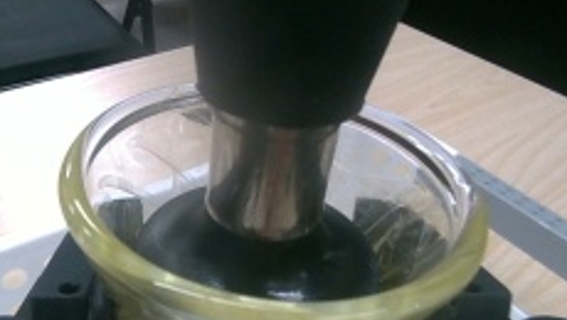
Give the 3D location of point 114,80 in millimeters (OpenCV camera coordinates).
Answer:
(-125, -60, 389)

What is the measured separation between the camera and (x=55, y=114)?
342 millimetres

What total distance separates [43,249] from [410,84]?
34.1cm

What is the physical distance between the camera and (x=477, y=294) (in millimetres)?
76

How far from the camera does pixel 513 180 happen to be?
35.3cm

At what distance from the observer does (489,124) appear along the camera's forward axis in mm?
405

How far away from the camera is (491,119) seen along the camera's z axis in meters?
0.412

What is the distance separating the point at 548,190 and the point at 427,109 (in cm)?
10.0

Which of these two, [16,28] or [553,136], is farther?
[16,28]

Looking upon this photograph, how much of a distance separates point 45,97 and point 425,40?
13.11 inches

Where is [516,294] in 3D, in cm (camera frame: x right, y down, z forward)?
(11.1, 6.6, 27.6)

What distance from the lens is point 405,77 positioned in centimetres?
45.0

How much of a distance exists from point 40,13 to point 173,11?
0.889 metres

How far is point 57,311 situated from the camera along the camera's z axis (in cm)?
6.7

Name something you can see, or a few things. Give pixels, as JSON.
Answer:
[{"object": "small clear glass cup", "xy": [277, 316]}]

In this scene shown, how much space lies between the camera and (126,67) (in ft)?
1.327

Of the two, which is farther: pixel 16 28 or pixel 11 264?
pixel 16 28
